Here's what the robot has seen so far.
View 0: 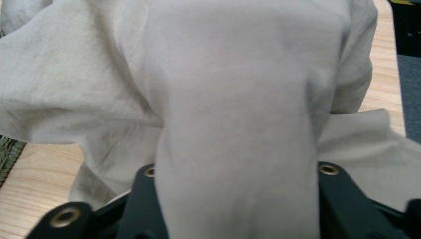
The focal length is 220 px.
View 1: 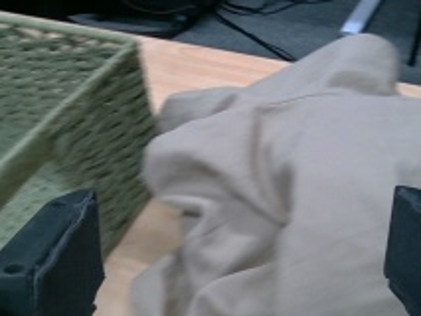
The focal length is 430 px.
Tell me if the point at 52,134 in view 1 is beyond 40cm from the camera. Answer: Nope
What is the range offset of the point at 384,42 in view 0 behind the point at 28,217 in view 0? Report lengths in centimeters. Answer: ~4.7cm
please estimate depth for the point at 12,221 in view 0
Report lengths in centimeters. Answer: ~16.5cm
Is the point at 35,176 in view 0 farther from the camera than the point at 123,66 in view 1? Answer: Nope
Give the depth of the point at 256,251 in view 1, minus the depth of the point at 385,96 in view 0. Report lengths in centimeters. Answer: 5.1cm
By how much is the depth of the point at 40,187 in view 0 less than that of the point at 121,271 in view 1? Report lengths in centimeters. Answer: 12.0cm
